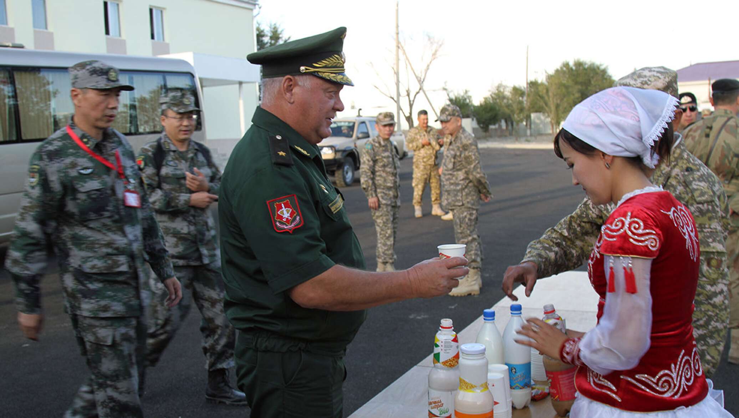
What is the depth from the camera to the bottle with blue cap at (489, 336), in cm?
263.1
